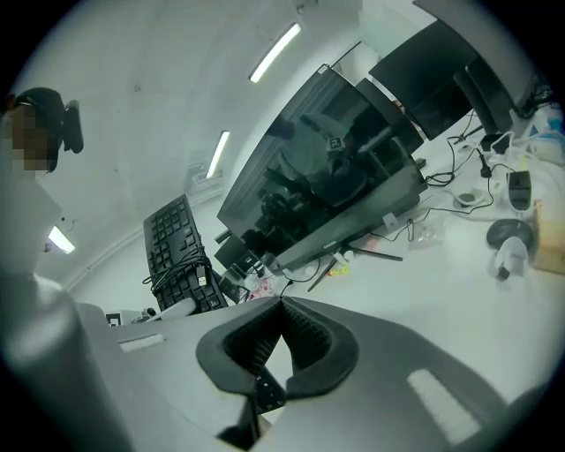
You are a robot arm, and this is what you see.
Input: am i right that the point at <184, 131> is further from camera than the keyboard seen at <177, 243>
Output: Yes
